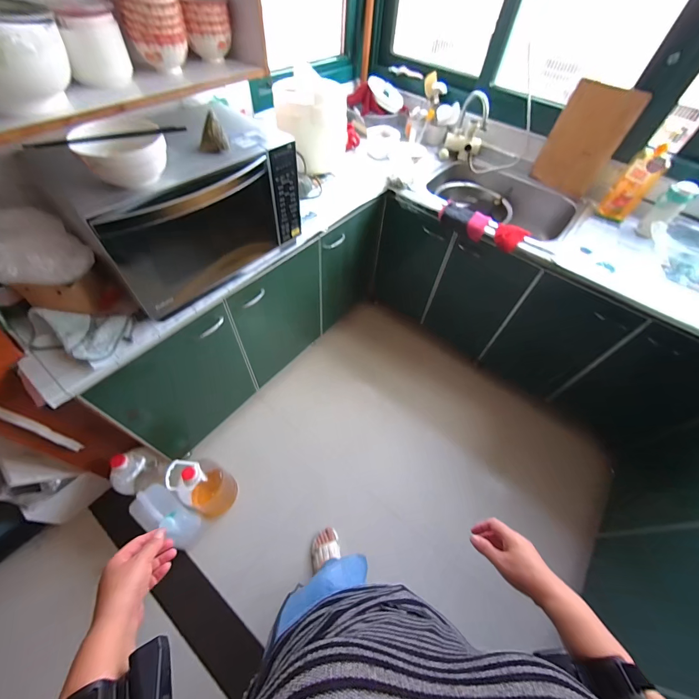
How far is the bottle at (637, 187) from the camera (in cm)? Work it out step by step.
Edges: (667, 144), (605, 219)
Real size ≈ 35.0 cm
Apparent size = sqrt((667 - 605)^2 + (219 - 144)^2) = 97 px
Focal length ≈ 310 px
Depth = focal length * real size / apparent size = 310 * 35.0 / 97 = 111.9 cm
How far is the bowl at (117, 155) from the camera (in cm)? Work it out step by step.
Edges: (68, 146), (167, 146)
Real size ≈ 19.2 cm
Apparent size = 167 - 68 = 99 px
Depth = focal length * real size / apparent size = 310 * 19.2 / 99 = 60.1 cm
